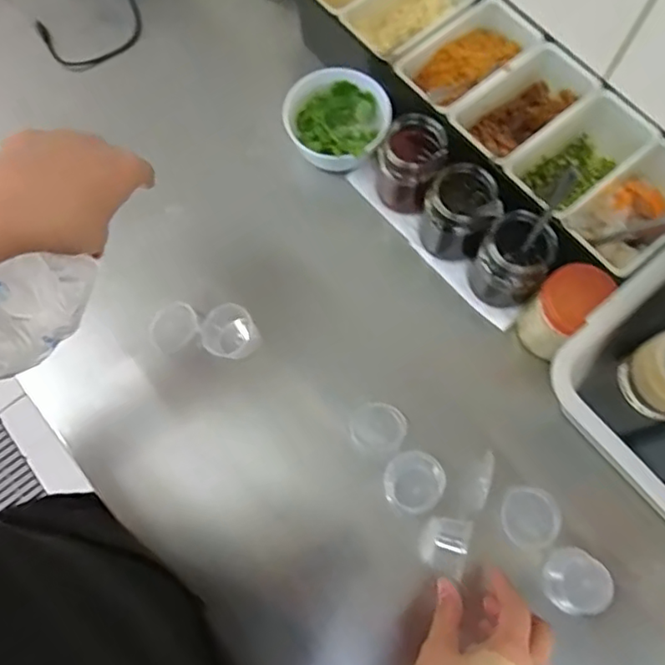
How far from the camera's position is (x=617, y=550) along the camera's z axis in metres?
0.61

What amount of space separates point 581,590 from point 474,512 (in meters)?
0.10

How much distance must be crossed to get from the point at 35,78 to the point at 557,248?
60.0 centimetres

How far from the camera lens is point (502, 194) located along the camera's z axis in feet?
1.81

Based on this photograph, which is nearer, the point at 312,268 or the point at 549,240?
the point at 549,240

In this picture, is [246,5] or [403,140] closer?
[403,140]

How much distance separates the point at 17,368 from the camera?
404 millimetres

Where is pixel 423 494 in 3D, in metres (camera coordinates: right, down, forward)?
(0.080, 0.142, 0.530)

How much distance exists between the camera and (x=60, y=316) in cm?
38.6

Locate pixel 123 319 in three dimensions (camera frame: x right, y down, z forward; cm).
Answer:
(-21.3, -1.3, 61.3)

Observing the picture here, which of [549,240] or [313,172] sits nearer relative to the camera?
[549,240]

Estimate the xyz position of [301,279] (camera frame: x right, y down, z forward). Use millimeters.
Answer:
(-39, -65, 741)

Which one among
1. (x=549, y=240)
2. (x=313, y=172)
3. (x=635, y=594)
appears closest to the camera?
(x=549, y=240)

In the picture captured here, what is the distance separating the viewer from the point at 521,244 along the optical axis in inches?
21.79

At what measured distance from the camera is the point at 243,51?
69.9 centimetres

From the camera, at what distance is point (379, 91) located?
632mm

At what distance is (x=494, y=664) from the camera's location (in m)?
0.40

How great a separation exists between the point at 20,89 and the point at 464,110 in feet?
1.64

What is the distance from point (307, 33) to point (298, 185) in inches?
6.81

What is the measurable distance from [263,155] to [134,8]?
23.6 cm

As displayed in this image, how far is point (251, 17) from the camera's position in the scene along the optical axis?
70.5cm

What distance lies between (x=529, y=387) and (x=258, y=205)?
374 mm

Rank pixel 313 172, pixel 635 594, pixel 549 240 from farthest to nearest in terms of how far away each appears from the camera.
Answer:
pixel 313 172 > pixel 635 594 > pixel 549 240
